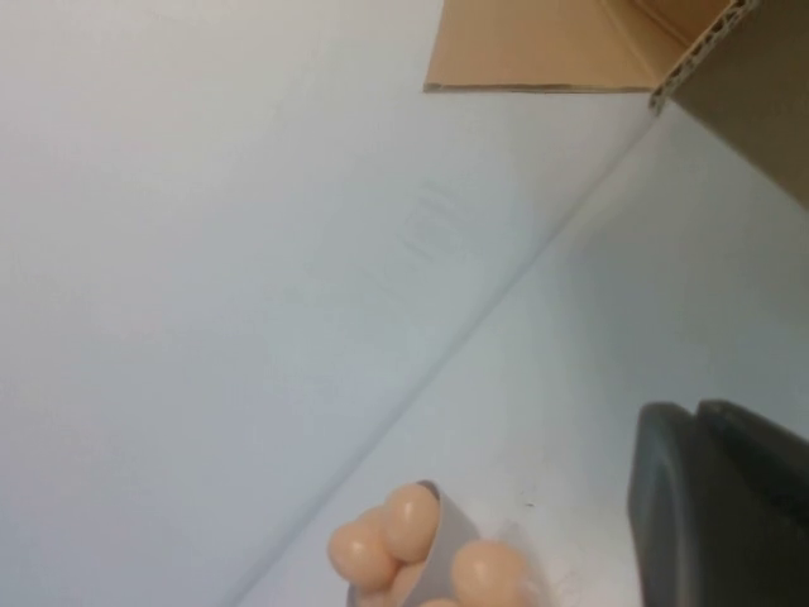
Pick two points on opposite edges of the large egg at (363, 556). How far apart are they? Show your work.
True size ≈ 4.1 cm
Opposite edges: (336, 572), (384, 545)
Size in the image = √((384 - 336)² + (572 - 545)²) = 55 px
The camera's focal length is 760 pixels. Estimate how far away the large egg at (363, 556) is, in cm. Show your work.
Distance from the camera = focal length × true size / size in the image = 760 × 4.1 / 55 = 56.7 cm
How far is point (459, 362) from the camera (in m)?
0.79
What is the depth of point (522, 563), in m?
0.45
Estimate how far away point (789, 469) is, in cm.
9.1
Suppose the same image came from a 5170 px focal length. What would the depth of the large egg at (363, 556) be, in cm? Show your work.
Distance from the camera = focal length × true size / size in the image = 5170 × 4.1 / 55 = 385.4 cm
